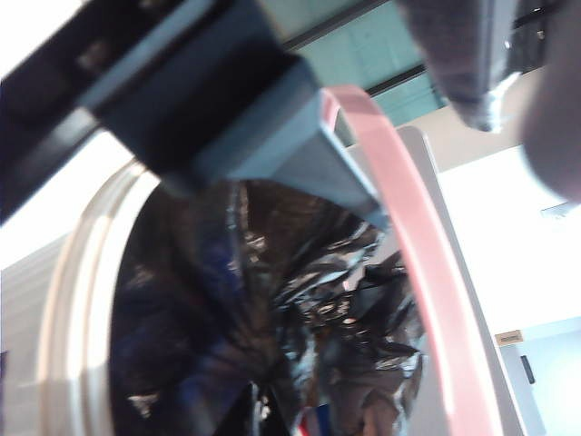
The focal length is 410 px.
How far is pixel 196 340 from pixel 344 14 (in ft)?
12.222

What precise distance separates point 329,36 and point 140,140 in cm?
386.0

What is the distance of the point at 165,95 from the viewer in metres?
0.055

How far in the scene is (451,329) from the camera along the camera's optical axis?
0.257ft

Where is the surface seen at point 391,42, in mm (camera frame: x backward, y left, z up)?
(-3836, -888, 1614)

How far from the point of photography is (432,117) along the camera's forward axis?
2155 mm

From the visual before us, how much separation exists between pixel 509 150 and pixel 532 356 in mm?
2994

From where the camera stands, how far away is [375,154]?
9.9 centimetres

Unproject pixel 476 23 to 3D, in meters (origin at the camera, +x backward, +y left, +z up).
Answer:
(-0.093, -0.040, 0.043)

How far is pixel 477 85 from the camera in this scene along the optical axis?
10.8 centimetres

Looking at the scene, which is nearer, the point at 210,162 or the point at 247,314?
the point at 210,162

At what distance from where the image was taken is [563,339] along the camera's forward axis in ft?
12.643

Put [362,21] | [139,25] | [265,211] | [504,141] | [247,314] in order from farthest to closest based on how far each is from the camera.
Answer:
[362,21], [504,141], [265,211], [247,314], [139,25]

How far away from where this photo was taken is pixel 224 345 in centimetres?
14.4

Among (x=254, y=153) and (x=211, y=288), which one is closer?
(x=254, y=153)

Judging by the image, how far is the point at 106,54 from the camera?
4.8cm
